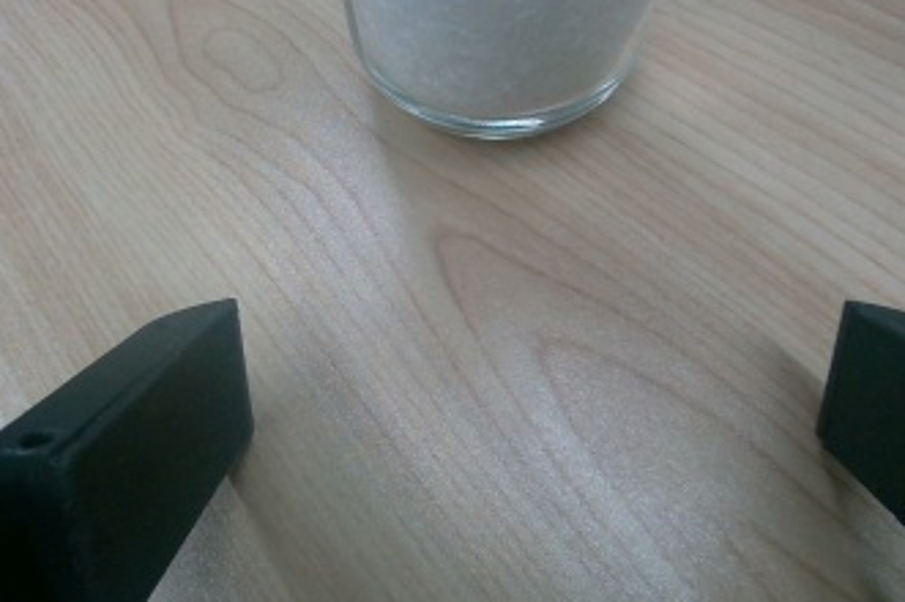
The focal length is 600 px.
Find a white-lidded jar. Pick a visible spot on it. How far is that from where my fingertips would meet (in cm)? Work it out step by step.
Where the fingertips would meet: at (526, 328), depth ≈ 11.2 cm
White-lidded jar: at (496, 34), depth ≈ 8.3 cm
Ahead = object depth − fingertip depth = 8.3 − 11.2 = -2.9 cm
Right of the fingertips ≈ -0.7 cm
Down from the fingertips ≈ -4.3 cm
Straight-line distance = √(ahead² + right² + down²) = √((-2.9)² + (-0.7)² + (-4.3)²) = 5.2 cm
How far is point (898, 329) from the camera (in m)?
0.070
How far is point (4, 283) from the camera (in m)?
0.099
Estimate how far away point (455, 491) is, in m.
0.084
